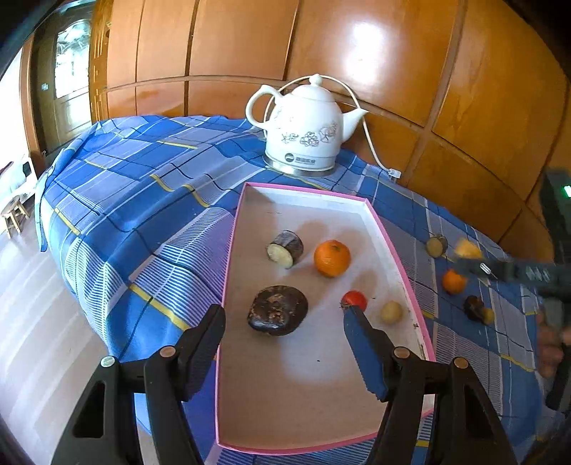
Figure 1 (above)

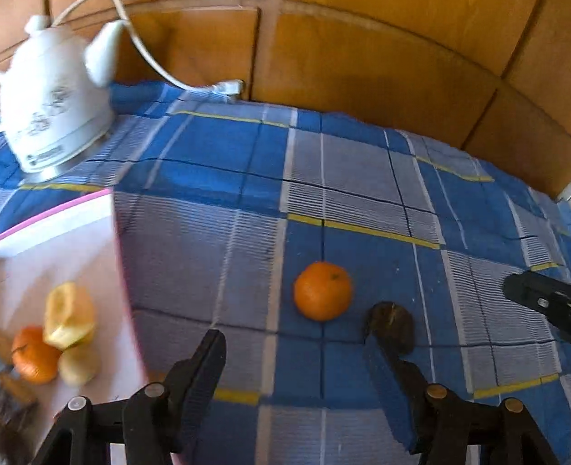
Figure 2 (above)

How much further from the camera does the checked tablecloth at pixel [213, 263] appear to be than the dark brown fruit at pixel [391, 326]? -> 32mm
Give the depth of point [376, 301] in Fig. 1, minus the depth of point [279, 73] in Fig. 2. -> -152mm
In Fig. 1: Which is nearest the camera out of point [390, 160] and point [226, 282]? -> Point [226, 282]
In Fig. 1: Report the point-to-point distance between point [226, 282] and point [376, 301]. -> 161mm
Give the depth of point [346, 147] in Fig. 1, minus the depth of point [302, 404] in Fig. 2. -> 369mm
